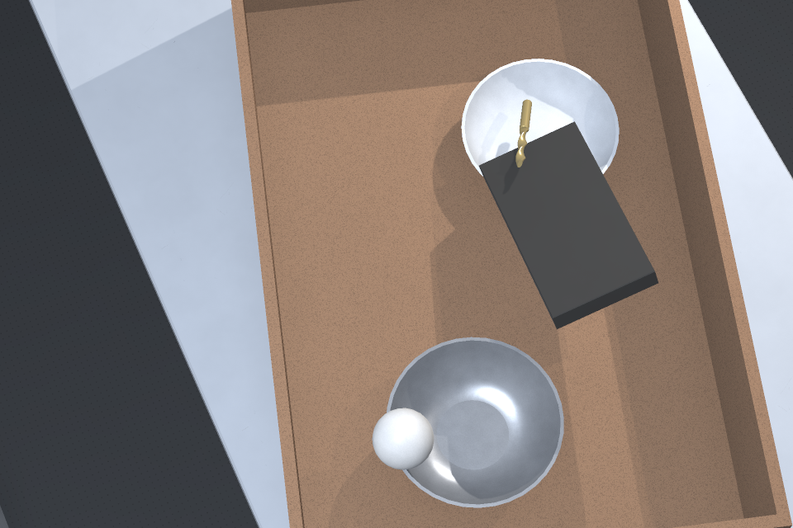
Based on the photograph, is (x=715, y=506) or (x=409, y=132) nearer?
(x=715, y=506)

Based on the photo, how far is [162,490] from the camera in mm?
2456

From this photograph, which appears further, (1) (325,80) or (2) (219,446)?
(2) (219,446)

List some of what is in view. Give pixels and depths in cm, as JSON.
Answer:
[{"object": "box", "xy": [568, 226], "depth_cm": 160.7}]

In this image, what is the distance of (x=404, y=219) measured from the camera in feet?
5.581

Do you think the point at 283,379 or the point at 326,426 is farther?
the point at 326,426

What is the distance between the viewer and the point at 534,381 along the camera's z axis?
1610mm

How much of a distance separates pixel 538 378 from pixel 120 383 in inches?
40.88

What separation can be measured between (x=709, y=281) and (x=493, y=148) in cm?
24.4

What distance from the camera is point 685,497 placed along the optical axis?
1.605m

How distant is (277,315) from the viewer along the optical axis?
5.053 feet

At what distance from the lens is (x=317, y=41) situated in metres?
1.770

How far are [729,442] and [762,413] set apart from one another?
11.2 cm

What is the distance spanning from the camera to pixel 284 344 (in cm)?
165.4

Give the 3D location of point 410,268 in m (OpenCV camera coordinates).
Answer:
(0.012, 0.004, 1.683)

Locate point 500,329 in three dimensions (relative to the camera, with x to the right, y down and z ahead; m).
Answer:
(0.094, 0.059, 1.661)

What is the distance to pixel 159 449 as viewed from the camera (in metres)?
2.477

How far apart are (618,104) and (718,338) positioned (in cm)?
26.4
